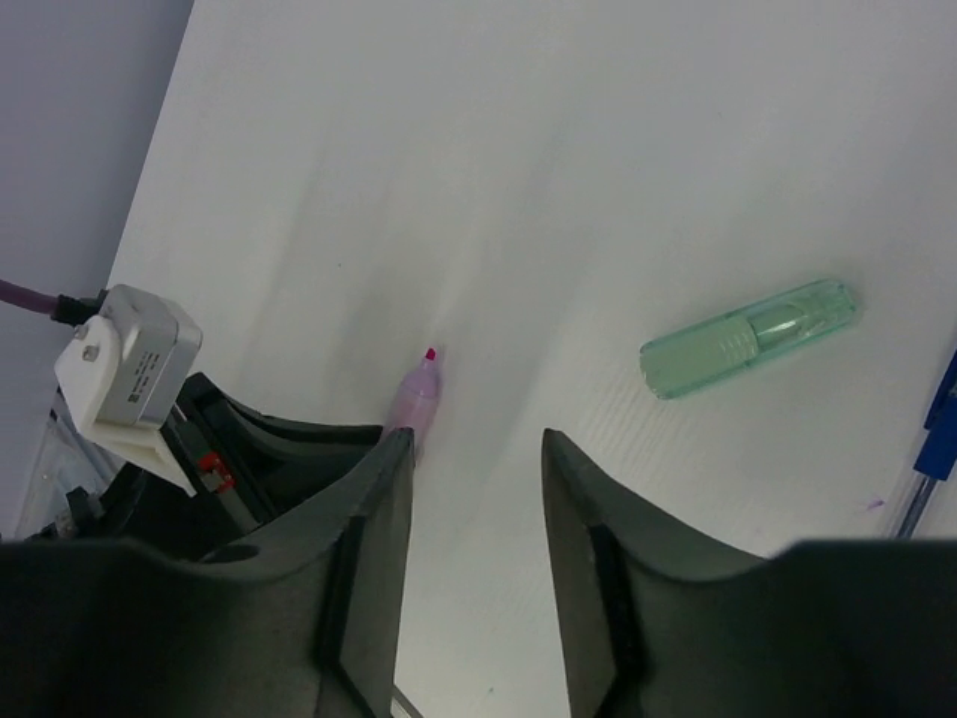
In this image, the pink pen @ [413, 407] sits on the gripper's left.
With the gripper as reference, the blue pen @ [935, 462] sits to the right.
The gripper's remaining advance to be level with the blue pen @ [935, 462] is 1 inch.
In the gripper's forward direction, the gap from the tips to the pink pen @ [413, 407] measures 5 inches.
